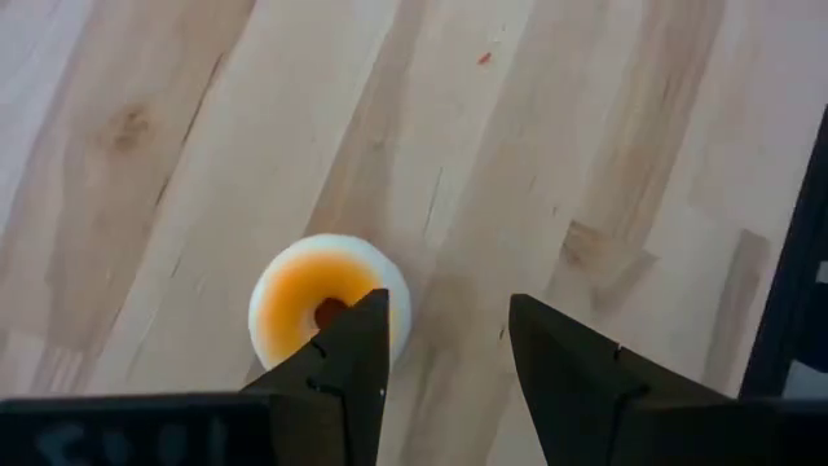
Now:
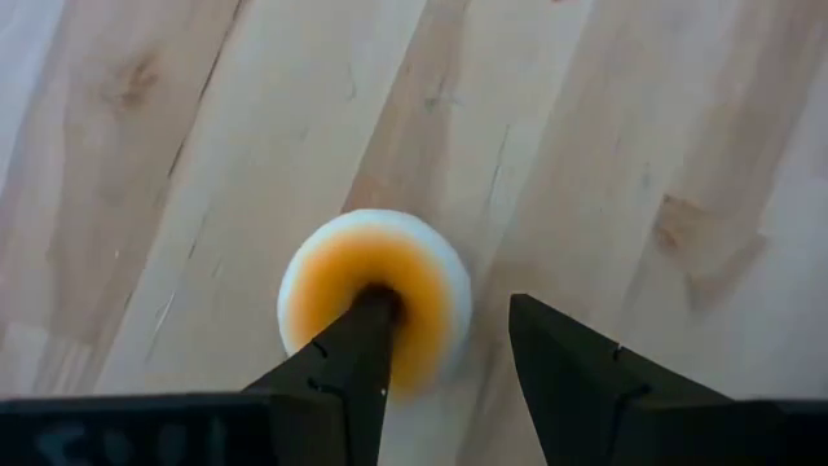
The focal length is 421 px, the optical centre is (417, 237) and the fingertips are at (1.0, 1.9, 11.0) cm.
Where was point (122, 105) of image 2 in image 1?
[115, 147]
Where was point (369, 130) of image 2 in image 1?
[326, 169]
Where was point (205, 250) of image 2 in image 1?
[185, 272]
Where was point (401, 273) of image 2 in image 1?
[354, 289]
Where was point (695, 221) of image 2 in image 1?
[596, 242]
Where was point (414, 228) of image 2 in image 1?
[365, 250]
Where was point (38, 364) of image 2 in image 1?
[35, 368]
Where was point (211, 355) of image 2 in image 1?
[190, 362]
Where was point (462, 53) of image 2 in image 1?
[403, 107]
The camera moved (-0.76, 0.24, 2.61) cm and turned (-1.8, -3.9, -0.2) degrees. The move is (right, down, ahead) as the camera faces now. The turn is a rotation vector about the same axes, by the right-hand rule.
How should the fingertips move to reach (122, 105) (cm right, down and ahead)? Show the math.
In image 1: (115, 147)
Lens distortion: small
With the camera's turn undone = (115, 147) rotated by (1.8, 3.9, 0.2) degrees = (155, 136)
Parallax in x = 155 - 122 = 33 px
Pixels from centre = 155 - 417 = -262 px
Depth = (focal length * move right - pixels from centre * move ahead) / parallax = (421 * (-0.76) - (-262) * 2.61) / 33 = (-319.96 - (-683.82)) / 33 = 363.86 / 33 = 11.0 cm
Right of the camera = (x - centre x) * depth / focal length = (122 - 417) * 11.0 / 421 = -7.7 cm
Down from the camera = (y - centre y) * depth / focal length = (105 - 237) * 11.0 / 421 = -3.4 cm
Offset = (right, down, depth) - fingertips = (-7.7, -3.4, 11.0) - (1.0, 1.9, 11.0) = (-8.7, -5.3, 0.0) cm
Is that point where the fingertips would close? no
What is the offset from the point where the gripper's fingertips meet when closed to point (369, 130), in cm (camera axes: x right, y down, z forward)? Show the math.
In image 1: (326, 169)
Lens distortion: small
With the camera's turn undone = (326, 169) rotated by (1.8, 3.9, 0.2) degrees = (355, 156)
Parallax in y = 156 - 130 = 26 px
Pixels from centre = 156 - 237 = -81 px
Depth = (focal length * move down - pixels from centre * move ahead) / parallax = (421 * 0.24 - (-81) * 2.61) / 26 = (101.04 - (-211.41)) / 26 = 312.45 / 26 = 12.0 cm
Right of the camera = (x - centre x) * depth / focal length = (369 - 417) * 12.0 / 421 = -1.4 cm
Down from the camera = (y - centre y) * depth / focal length = (130 - 237) * 12.0 / 421 = -3.0 cm
Offset = (right, down, depth) - fingertips = (-1.4, -3.0, 12.0) - (1.0, 1.9, 11.0) = (-2.4, -4.9, 1.0) cm
Is that point where the fingertips would close? no
